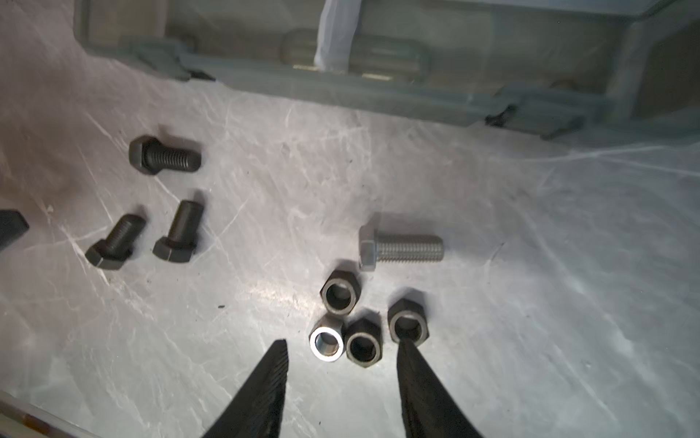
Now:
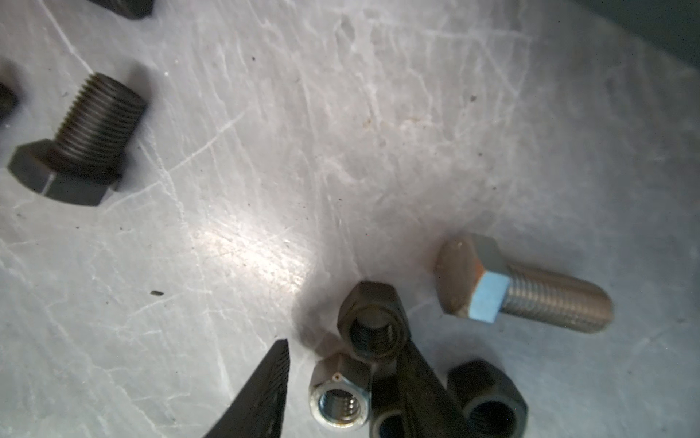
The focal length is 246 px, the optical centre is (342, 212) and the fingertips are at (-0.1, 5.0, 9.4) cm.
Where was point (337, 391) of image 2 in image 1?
[323, 336]
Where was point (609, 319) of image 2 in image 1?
[441, 251]
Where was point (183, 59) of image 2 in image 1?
[216, 182]
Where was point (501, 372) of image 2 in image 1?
[412, 301]
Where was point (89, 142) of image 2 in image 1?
[182, 231]
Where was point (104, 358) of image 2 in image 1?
[198, 357]
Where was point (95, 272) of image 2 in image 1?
[188, 303]
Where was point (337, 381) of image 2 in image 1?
[321, 329]
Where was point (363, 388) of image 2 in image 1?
[336, 329]
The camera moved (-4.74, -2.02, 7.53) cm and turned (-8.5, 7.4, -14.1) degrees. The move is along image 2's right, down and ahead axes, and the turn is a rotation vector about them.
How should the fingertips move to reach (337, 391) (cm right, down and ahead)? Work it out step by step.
In image 1: (323, 336)
Lens distortion: small
With the camera's turn undone = (323, 336) rotated by (8.5, -7.4, 14.1) degrees = (268, 284)
Parallax in y = 284 − 391 = -107 px
Pixels from centre = 284 − 212 = 72 px
Depth = (focal length × move down − pixels from centre × move ahead) ÷ parallax = (246 × (-2.02) − 72 × 7.53) ÷ (-107) = (-496.92 − 542.16) ÷ (-107) = -1039.08 ÷ (-107) = 9.7 cm
Right of the camera ≈ -0.2 cm
Down from the camera ≈ 6.7 cm
Offset = (right, down, depth) − fingertips = (-0.2, 6.7, 9.7) − (-0.1, 5.0, 9.4) = (-0.1, 1.7, 0.3) cm
Is that point where the fingertips would close? maybe
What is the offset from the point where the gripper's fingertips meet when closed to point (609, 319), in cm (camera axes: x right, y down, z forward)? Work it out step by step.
In image 1: (441, 251)
Lens distortion: small
With the camera's turn undone = (441, 251) rotated by (8.5, -7.4, 14.1) degrees = (397, 231)
Parallax in x = 397 − 609 = -212 px
Pixels from centre = 397 − 342 = 55 px
Depth = (focal length × move right − pixels from centre × move ahead) ÷ parallax = (246 × (-4.74) − 55 × 7.53) ÷ (-212) = (-1166.04 − 414.15) ÷ (-212) = -1580.19 ÷ (-212) = 7.5 cm
Right of the camera = (x − centre x) × depth ÷ focal length = (609 − 342) × 7.5 ÷ 246 = 8.1 cm
Down from the camera = (y − centre y) × depth ÷ focal length = (319 − 212) × 7.5 ÷ 246 = 3.3 cm
Offset = (right, down, depth) − fingertips = (8.1, 3.3, 7.5) − (-0.1, 5.0, 9.4) = (8.2, -1.7, -1.9) cm
Is that point where the fingertips would close? no
